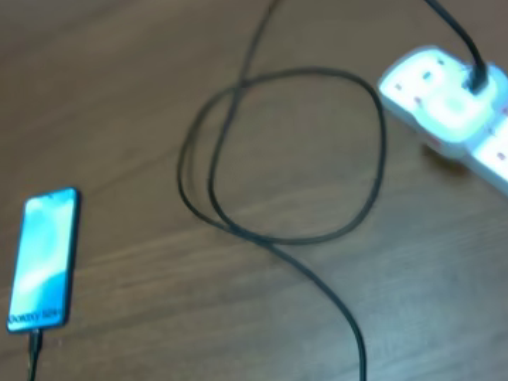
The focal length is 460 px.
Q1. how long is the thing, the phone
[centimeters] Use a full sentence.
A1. Tip to tip, the phone measures about 15.4 centimetres.

